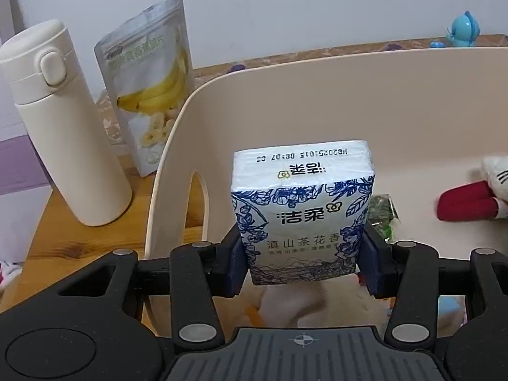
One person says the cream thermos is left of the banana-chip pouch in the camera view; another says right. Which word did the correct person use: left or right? left
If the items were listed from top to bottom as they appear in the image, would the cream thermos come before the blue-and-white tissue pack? yes
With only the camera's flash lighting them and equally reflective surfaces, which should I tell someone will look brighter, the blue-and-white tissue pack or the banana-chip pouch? the blue-and-white tissue pack
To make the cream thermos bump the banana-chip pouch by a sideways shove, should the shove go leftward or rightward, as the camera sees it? rightward
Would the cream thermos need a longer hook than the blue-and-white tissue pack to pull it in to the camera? yes
